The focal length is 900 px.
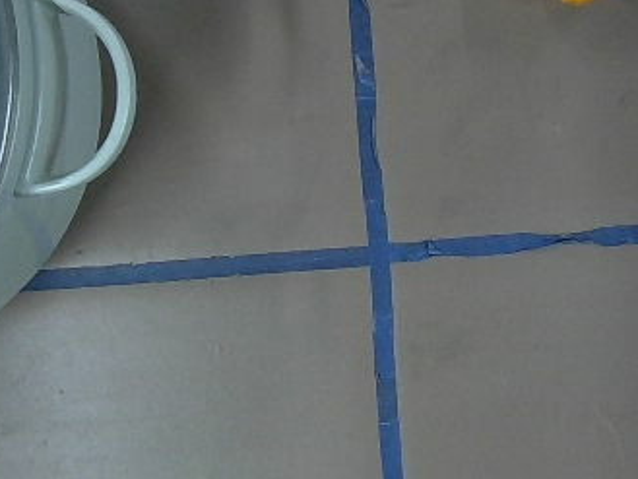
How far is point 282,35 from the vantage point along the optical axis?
428mm

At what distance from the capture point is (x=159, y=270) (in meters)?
0.439

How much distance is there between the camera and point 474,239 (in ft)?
1.438

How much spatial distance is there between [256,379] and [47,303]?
0.357ft

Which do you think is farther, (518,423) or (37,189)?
(518,423)

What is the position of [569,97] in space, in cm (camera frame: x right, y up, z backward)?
(12.1, 6.9, -43.2)

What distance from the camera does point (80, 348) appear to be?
442 mm

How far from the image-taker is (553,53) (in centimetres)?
43.0

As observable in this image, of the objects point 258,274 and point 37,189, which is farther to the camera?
point 258,274

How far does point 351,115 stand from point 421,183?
47 mm

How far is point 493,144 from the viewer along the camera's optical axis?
1.424 ft

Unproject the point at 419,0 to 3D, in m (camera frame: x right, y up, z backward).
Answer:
(0.048, 0.114, -0.427)

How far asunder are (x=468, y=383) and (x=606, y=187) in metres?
0.117

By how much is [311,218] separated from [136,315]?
0.098 m

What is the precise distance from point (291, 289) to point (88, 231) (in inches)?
4.05

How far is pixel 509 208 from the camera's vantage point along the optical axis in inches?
17.20

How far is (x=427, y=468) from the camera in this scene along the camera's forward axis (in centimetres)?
44.9

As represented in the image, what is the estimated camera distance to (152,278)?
1.440 ft

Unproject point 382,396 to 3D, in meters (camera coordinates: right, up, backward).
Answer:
(0.032, -0.078, -0.445)

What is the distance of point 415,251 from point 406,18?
0.112m
